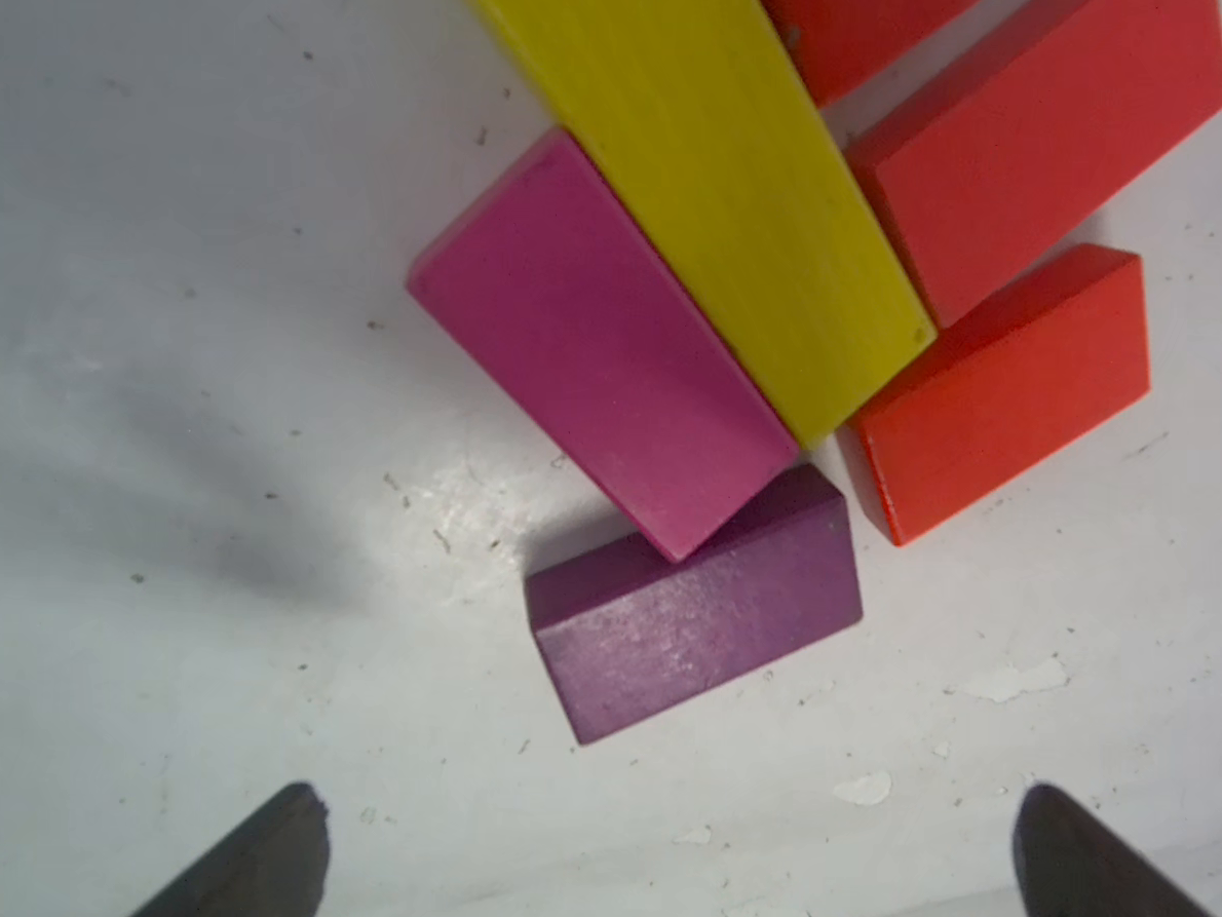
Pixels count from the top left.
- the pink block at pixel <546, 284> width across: 0.028 m.
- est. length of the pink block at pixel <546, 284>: 0.060 m.
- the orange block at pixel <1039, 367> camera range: 0.124 m.
